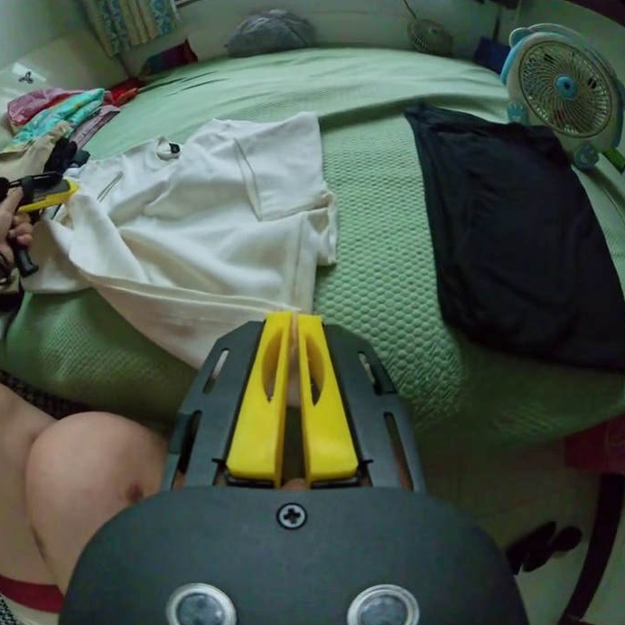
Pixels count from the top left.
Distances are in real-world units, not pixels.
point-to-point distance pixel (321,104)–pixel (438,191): 13 inches.
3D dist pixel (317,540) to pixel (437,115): 20 inches.
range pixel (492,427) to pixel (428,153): 13 inches.
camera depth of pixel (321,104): 16 inches.
